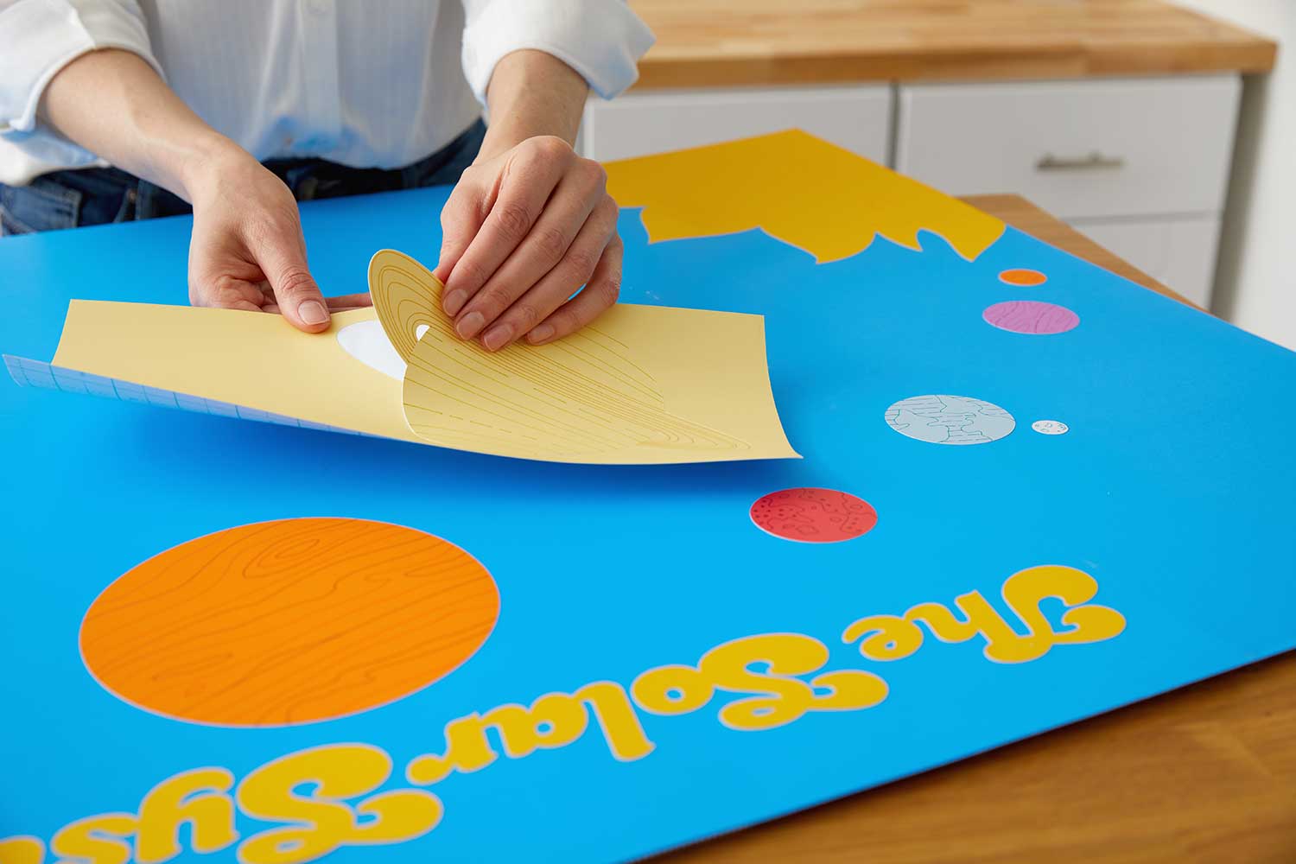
the cabinet drawer at 1077,142 depth (from camera)	206.7 centimeters
the yellow backing paper at 458,380 depth (from camera)	90.4 centimeters
the orange circle planet at 287,623 depth (from camera)	75.8 centimeters
point 746,610 depth (from camera)	76.3 centimeters
point 693,725 depth (from camera)	70.8 centimeters
point 281,624 depth (from camera)	75.7 centimeters
point 614,321 distance to camera	99.3 centimeters
